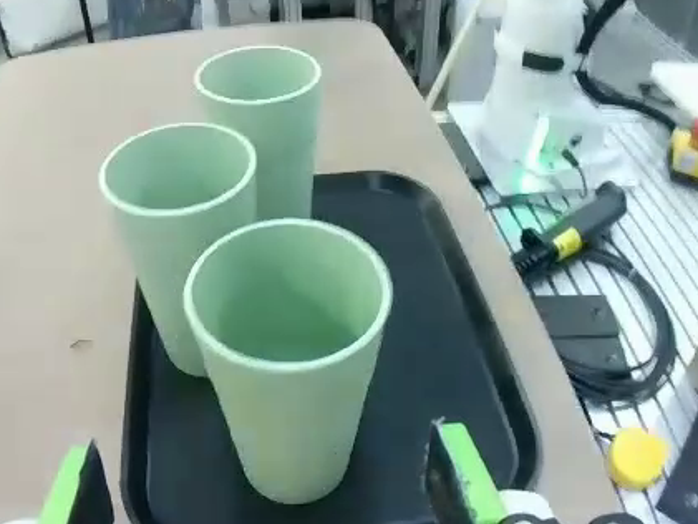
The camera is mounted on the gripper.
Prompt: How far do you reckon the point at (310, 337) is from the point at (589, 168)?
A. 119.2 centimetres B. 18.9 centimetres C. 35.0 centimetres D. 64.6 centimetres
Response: D

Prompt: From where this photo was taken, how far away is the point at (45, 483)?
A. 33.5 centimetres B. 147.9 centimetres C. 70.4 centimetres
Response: A

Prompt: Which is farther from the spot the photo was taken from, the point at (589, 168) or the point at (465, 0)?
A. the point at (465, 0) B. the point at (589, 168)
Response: A

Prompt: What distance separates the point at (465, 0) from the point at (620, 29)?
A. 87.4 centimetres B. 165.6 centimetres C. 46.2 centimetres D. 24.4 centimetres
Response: B

